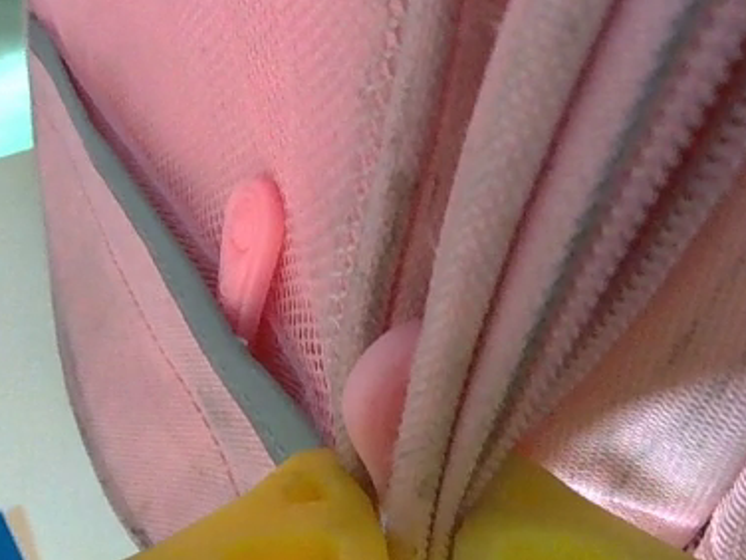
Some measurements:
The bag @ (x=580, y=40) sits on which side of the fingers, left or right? The lateral correction needed for the bag @ (x=580, y=40) is to the right.
